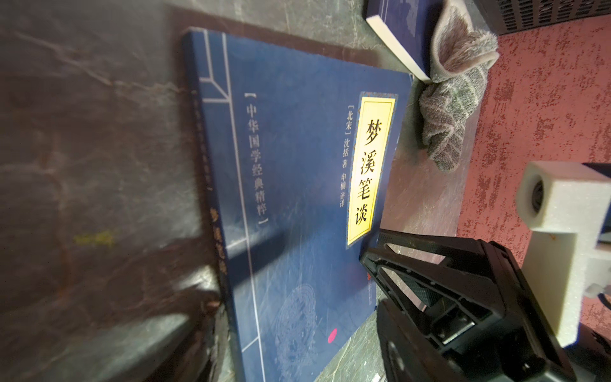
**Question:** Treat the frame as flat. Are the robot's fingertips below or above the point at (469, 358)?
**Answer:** The robot's fingertips appear above the point at (469, 358) in the frame.

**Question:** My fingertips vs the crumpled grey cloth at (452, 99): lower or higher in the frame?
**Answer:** In the frame, the fingertips appear lower than the crumpled grey cloth at (452, 99).

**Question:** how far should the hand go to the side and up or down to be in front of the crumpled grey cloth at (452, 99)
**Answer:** 5.8 inches to the right and 2.6 inches up in the gripper's frame.

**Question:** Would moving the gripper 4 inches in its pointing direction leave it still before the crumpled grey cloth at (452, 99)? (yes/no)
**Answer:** Yes

